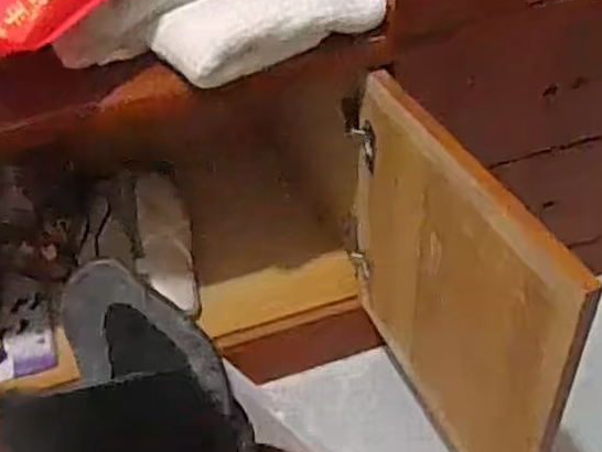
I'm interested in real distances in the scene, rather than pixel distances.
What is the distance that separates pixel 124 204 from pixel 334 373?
36.9 cm

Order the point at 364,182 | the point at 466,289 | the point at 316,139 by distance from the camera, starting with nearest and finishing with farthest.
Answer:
the point at 466,289, the point at 364,182, the point at 316,139

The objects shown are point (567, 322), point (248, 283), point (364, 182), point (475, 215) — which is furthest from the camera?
point (248, 283)

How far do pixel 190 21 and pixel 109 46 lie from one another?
0.078m

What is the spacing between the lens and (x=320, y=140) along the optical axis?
113.2 cm

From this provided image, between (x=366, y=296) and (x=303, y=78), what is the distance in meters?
0.343

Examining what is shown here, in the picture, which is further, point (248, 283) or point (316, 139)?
point (316, 139)

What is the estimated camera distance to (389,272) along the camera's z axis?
34.59 inches

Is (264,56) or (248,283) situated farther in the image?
(248,283)

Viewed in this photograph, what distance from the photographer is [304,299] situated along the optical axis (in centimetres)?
101.8

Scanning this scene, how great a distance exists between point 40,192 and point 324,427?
49.3 centimetres

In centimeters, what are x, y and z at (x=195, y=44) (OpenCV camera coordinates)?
(-9.1, -15.7, 64.4)

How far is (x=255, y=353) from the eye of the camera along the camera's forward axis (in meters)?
1.043

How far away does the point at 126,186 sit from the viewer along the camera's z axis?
1.001 metres

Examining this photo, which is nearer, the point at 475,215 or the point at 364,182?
the point at 475,215

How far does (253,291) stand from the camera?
101.5cm

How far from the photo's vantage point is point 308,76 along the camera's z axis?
1.102 metres

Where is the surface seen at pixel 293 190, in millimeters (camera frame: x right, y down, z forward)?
(-11, -55, 1161)

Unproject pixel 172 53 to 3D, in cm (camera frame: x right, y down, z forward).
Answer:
(-11.5, -15.4, 66.4)

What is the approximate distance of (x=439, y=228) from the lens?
0.713m

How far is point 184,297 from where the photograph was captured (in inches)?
38.56

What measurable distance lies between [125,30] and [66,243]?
0.452 metres

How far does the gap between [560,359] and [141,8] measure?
460 mm
